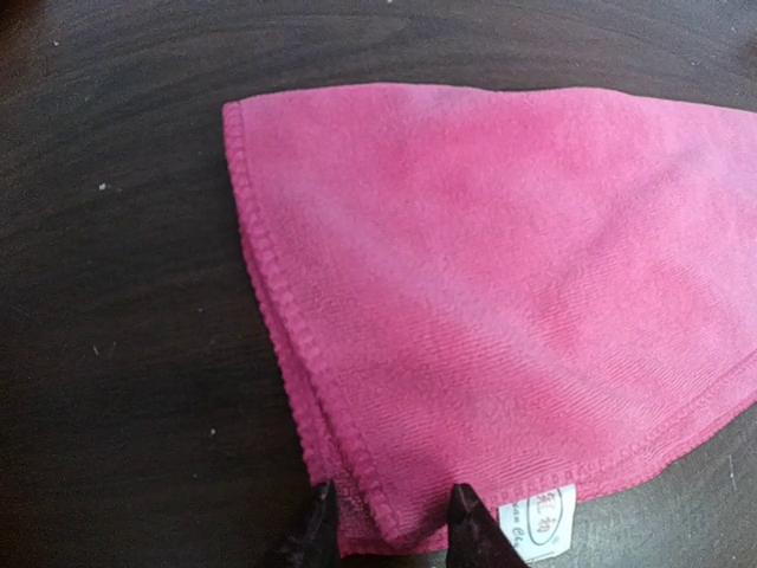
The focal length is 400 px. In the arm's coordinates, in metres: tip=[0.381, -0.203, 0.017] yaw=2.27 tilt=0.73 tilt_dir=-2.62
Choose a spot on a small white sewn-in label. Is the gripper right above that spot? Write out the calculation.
Small white sewn-in label: pixel (537, 523)
Spot straight below the gripper: (391, 501)
Offset right in the image ≈ 0.044 m
Offset up in the image ≈ -0.012 m
Image right, in the arm's axes = (cos(yaw), sin(yaw)) = (cos(2.27), sin(2.27)) = (-0.644, 0.765)
Image up, in the arm's axes = (-sin(yaw), cos(yaw)) = (-0.765, -0.644)
Move = offset right × image right + offset up × image up = 0.044 × (-0.644, 0.765) + (-0.012) × (-0.765, -0.644) = (-0.019, 0.041) m
New position = tip + move = (0.381, -0.203) + (-0.019, 0.041) = (0.362, -0.162) m
Distance to move = √((-0.019)² + 0.041²) = 0.045 m
Lined up (within 0.02 m)? 0.045 ≥ 0.02, so no
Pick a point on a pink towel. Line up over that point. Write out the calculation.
Pink towel: pixel (505, 281)
Spot straight below the gripper: (391, 501)
Offset right in the image ≈ 0.034 m
Offset up in the image ≈ 0.060 m
Image right, in the arm's axes = (cos(yaw), sin(yaw)) = (cos(2.27), sin(2.27)) = (-0.644, 0.765)
Image up, in the arm's axes = (-sin(yaw), cos(yaw)) = (-0.765, -0.644)
Move = offset right × image right + offset up × image up = 0.034 × (-0.644, 0.765) + 0.060 × (-0.765, -0.644) = (-0.068, -0.013) m
New position = tip + move = (0.381, -0.203) + (-0.068, -0.013) = (0.313, -0.216) m
Distance to move = √((-0.068)² + (-0.013)²) = 0.069 m
Lined up already (within 0.02 m)? 0.069 ≥ 0.02, so no
